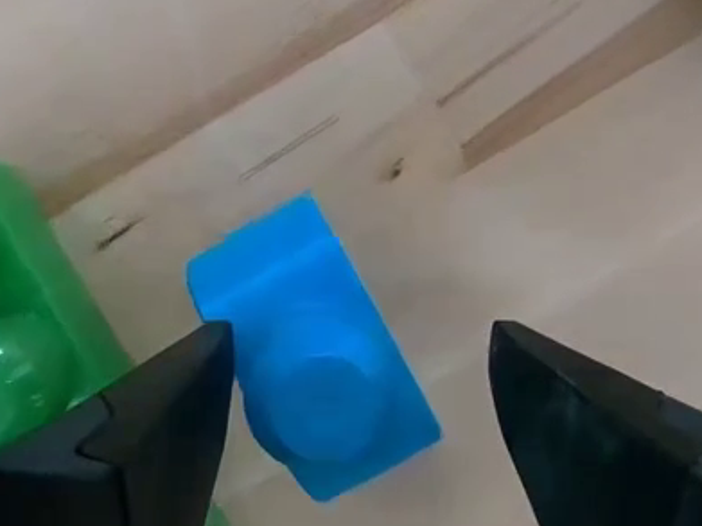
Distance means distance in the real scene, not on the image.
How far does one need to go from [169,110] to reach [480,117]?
0.258 feet

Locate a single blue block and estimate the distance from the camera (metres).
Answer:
(315, 358), 0.097 metres

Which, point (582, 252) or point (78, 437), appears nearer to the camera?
point (78, 437)

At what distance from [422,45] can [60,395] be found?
0.387 ft

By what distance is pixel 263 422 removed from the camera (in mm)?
99

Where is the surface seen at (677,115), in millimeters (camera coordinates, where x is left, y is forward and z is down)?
(-84, 153, -38)

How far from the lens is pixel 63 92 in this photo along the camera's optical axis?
0.14m

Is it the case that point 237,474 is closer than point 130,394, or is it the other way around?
point 130,394

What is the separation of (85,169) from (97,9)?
0.04m

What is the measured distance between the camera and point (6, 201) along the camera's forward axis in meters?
0.13

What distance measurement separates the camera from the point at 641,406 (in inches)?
2.93

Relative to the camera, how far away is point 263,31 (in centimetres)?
14.3

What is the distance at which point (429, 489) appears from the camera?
159 millimetres

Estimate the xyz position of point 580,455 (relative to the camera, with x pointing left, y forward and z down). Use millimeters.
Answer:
(-30, 79, 25)

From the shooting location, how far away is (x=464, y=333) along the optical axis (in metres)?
0.15

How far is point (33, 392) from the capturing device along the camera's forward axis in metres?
0.12

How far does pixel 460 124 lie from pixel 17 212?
0.361 ft
